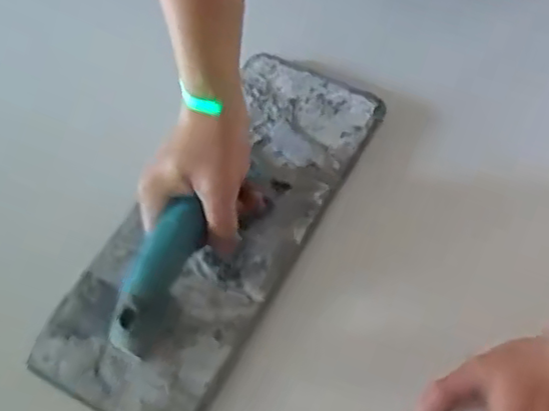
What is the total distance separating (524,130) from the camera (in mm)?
963

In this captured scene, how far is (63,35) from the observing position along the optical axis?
0.878 metres

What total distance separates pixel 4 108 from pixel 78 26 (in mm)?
160

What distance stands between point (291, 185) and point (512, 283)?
1.849 ft

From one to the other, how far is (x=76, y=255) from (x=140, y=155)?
0.186m

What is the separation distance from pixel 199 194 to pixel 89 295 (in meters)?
0.135

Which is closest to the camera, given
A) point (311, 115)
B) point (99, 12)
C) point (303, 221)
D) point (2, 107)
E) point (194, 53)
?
point (194, 53)

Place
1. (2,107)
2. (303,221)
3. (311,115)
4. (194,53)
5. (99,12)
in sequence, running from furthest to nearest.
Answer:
(99,12) → (2,107) → (311,115) → (303,221) → (194,53)

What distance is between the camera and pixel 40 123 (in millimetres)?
872

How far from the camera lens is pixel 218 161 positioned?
0.432 m

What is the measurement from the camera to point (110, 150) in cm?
95.5

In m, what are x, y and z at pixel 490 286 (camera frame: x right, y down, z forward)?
(0.347, 0.131, 0.955)

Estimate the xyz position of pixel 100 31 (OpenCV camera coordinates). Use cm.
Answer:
(-25.0, -24.9, 92.2)

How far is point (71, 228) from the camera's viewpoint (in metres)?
0.927

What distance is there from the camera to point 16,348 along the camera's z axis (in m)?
0.888

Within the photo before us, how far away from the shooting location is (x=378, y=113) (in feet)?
1.814

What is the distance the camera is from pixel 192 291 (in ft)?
1.550

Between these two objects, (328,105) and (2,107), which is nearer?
(328,105)

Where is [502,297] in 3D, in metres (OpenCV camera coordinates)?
(0.359, 0.146, 0.934)

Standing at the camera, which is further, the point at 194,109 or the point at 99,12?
the point at 99,12

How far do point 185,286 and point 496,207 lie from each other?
66.1cm

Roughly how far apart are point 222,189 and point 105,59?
0.581 meters

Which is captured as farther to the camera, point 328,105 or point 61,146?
point 61,146
